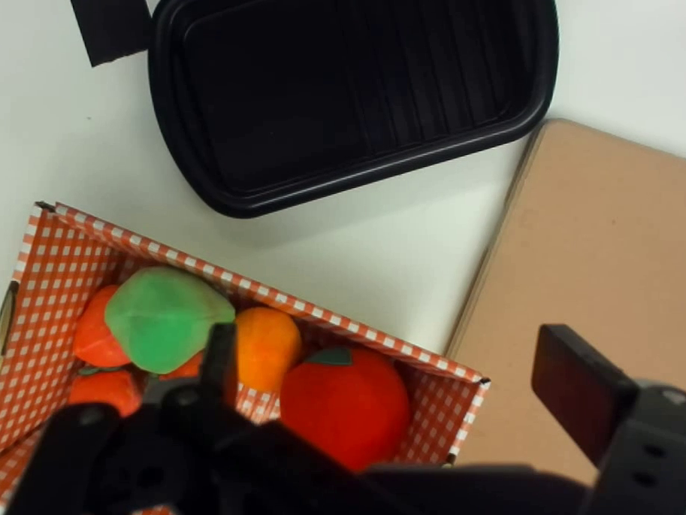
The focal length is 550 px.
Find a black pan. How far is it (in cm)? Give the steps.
Pixel: (355, 95)
Opposite edges: (155, 108), (547, 108)
Span in the image = 547 - 155 = 392 px
Real span ≈ 25.0 cm
Distance from the camera = focal length · real span / span in the image = 550 · 25.0 / 392 = 35.1 cm
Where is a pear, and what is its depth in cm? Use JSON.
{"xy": [165, 319], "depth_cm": 30.4}
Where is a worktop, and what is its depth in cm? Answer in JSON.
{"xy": [19, 134], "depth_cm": 39.2}
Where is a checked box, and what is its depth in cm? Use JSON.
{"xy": [49, 322], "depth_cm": 34.2}
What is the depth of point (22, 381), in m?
0.34
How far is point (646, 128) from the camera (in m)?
0.37
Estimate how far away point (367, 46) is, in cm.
37.2
